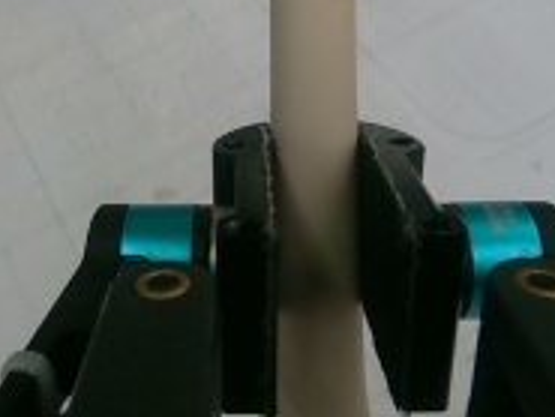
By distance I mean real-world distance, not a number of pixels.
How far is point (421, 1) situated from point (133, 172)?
0.517 feet

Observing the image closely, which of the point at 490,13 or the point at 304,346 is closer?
the point at 304,346

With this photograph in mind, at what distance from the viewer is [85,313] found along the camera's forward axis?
2.92 inches

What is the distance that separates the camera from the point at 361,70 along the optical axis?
11.26 inches

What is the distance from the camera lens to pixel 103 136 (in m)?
0.269

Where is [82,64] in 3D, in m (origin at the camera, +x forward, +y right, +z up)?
(0.286, -0.088, 0.065)

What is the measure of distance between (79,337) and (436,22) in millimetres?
267

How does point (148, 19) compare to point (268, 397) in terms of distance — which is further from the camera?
point (148, 19)

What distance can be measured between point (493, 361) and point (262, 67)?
23.2cm

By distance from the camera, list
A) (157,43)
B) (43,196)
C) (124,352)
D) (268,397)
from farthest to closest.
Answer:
(157,43)
(43,196)
(268,397)
(124,352)

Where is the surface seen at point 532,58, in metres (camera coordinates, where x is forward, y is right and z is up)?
(0.291, 0.113, 0.067)

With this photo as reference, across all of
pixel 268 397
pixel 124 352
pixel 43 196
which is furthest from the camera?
pixel 43 196

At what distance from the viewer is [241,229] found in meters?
0.076

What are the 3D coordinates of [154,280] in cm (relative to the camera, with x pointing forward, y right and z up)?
(7.0, -1.3, -0.8)

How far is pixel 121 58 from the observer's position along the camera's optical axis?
28.8cm

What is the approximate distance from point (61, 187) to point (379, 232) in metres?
0.199

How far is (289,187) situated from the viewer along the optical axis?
0.093 metres

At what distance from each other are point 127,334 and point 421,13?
0.275m

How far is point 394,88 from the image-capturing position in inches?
11.12

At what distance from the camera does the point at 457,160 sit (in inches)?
10.50

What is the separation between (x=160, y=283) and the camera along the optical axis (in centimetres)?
7.0

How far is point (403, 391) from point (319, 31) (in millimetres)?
45

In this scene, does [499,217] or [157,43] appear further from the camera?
[157,43]
